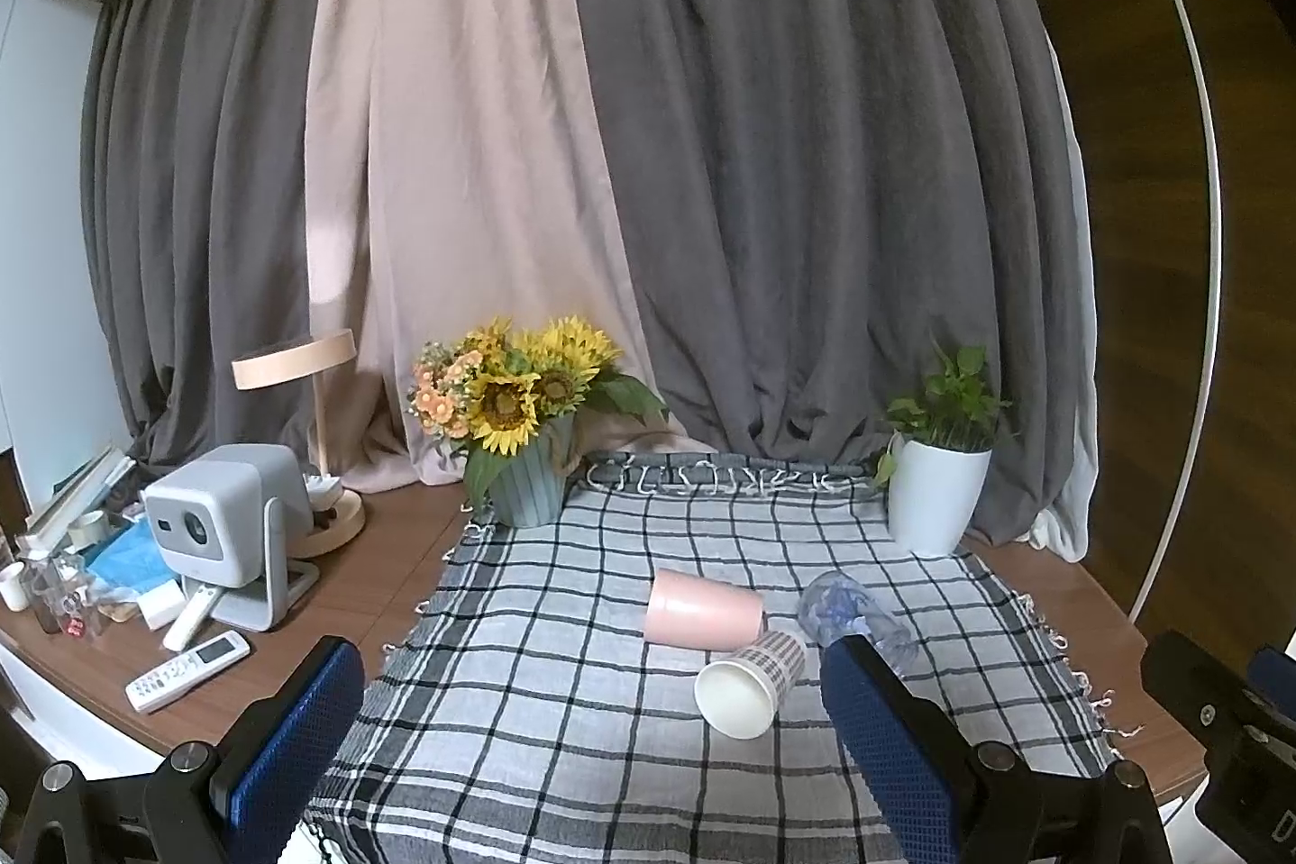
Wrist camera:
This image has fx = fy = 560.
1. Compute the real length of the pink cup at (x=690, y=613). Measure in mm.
107
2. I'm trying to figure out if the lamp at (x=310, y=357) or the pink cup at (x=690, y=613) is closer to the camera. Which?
pink cup
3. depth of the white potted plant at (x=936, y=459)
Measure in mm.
574
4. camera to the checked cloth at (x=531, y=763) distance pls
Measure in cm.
39.7
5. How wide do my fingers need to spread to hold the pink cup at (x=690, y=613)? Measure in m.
0.066
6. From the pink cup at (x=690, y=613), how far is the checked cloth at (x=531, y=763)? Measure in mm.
197
